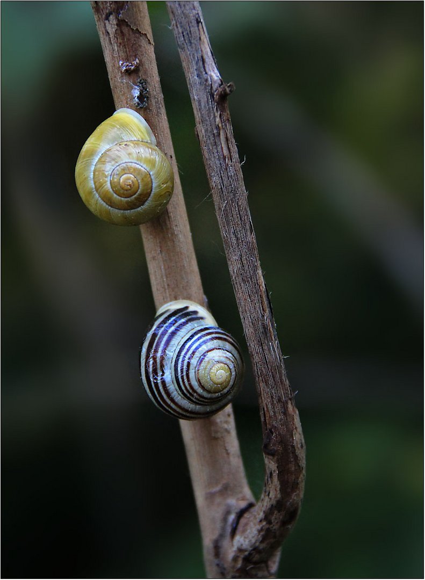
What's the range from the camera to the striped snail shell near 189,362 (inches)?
From where the picture was taken, the striped snail shell near 189,362 is about 5 inches away.
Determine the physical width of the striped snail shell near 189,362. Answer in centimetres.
Width-wise, the striped snail shell near 189,362 comes in at 2 centimetres.
